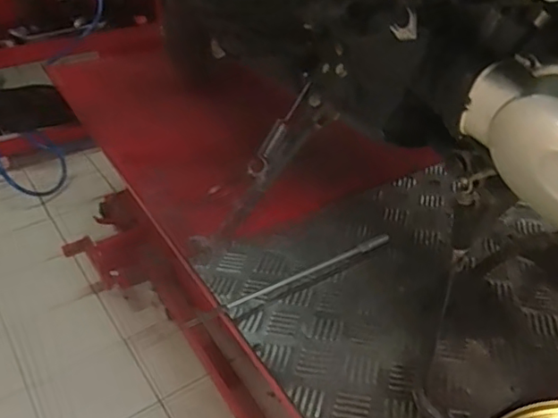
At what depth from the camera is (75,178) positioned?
5.796 feet

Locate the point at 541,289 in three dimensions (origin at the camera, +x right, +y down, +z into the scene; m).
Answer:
(0.332, 0.102, 0.688)

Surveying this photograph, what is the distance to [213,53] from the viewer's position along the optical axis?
3.911 feet

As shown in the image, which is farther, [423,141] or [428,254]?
[428,254]

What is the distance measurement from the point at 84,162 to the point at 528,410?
5.065 feet

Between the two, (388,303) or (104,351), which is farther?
(104,351)

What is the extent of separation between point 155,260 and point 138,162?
44.7 centimetres

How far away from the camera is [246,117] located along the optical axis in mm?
1043

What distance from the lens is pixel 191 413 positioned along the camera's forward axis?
44.81 inches

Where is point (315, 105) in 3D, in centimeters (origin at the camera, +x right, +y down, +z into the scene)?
(3.7, -10.4, 55.3)

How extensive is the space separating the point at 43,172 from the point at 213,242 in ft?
4.46

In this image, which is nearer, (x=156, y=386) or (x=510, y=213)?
(x=510, y=213)

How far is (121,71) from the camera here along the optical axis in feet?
4.28

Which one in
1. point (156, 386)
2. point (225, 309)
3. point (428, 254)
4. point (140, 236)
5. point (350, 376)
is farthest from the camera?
point (140, 236)

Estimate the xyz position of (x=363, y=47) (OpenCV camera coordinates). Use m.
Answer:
(0.078, -0.148, 0.495)

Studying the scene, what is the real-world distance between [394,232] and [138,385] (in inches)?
26.01

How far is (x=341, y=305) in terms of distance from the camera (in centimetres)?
68.6

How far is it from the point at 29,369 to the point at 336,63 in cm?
98.0

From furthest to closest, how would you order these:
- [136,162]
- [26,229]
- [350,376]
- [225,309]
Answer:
[26,229] > [136,162] > [225,309] > [350,376]

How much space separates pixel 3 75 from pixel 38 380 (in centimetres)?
125.6

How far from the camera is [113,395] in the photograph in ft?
3.83

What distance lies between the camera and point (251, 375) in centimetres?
112.2

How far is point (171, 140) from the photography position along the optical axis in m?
1.03
